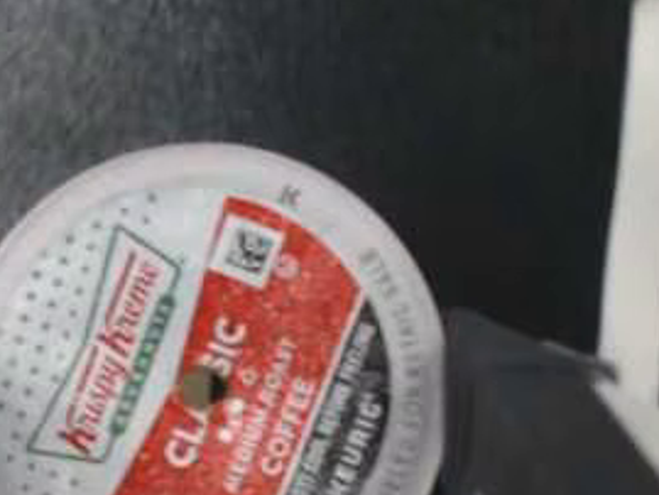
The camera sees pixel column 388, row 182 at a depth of 220mm.
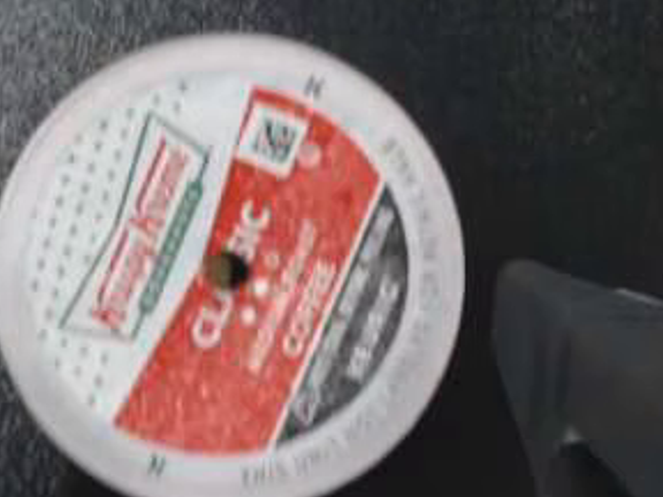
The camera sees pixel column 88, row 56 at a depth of 184mm.
